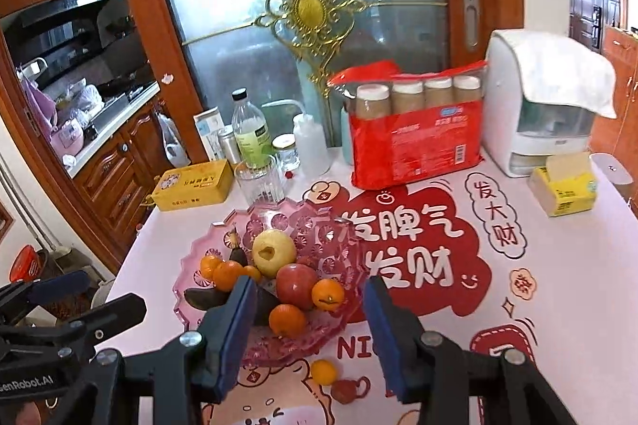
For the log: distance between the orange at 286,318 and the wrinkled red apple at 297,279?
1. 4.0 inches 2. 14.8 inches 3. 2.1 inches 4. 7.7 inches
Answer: 3
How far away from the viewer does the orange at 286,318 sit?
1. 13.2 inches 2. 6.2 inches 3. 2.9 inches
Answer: 1
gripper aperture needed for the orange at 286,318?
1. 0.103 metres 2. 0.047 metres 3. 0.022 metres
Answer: 2
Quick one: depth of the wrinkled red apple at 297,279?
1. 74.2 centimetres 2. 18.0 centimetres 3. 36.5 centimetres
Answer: 3
